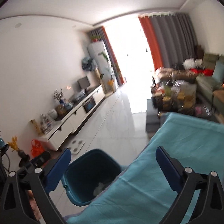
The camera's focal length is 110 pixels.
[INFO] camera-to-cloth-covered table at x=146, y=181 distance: 0.18 meters
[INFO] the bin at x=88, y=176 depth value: 0.40 meters
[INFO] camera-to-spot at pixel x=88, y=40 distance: 3.00 meters
